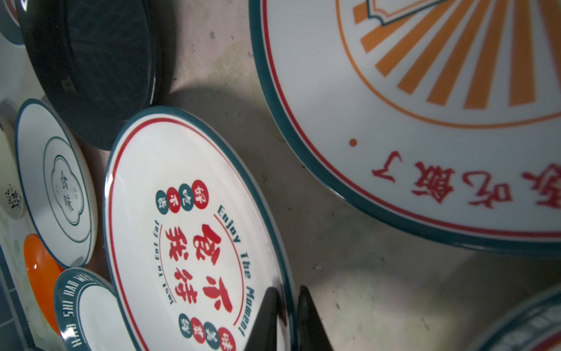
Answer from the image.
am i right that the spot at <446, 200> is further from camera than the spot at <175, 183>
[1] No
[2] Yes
[1]
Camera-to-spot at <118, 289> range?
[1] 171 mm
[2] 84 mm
[1]
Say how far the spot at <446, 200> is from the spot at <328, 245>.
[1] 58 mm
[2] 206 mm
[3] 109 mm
[1]
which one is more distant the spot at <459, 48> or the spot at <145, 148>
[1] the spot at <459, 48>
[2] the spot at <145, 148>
[2]
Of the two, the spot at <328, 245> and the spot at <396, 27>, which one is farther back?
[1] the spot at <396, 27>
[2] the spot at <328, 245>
[2]
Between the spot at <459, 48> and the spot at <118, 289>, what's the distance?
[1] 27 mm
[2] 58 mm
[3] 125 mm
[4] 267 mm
[4]
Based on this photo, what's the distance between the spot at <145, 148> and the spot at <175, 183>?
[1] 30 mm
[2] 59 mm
[1]
